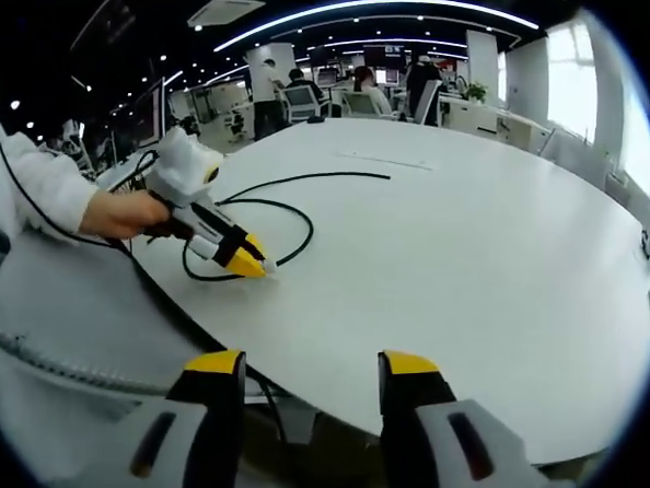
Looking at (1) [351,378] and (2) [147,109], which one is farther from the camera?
(2) [147,109]

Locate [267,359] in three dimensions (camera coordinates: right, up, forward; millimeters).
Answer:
(-59, -121, 214)

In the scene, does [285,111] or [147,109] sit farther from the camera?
[285,111]

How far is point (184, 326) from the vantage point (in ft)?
0.852

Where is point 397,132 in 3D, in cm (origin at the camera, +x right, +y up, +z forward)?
(29.7, 44.9, 82.3)

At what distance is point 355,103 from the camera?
7.119ft

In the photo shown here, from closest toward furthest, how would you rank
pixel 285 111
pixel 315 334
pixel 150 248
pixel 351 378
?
pixel 351 378 < pixel 315 334 < pixel 150 248 < pixel 285 111

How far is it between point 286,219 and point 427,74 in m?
2.454

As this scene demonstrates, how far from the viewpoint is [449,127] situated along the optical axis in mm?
2336

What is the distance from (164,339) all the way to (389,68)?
3535 millimetres

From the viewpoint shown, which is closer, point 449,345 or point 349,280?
point 449,345

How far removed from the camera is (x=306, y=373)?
0.200 meters

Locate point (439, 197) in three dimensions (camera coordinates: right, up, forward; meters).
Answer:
(0.232, 0.095, 0.421)

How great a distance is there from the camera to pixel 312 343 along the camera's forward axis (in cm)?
22.6

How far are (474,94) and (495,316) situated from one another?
3.440m

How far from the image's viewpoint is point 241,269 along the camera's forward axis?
0.255 meters

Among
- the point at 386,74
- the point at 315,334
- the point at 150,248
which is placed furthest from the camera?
the point at 386,74

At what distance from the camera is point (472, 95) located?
2189 mm

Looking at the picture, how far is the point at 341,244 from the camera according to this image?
34.2 cm

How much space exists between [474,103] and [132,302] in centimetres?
352.3

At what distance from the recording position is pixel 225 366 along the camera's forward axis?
0.085 meters

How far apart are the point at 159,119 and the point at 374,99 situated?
2.052m

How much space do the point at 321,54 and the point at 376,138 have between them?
3627mm
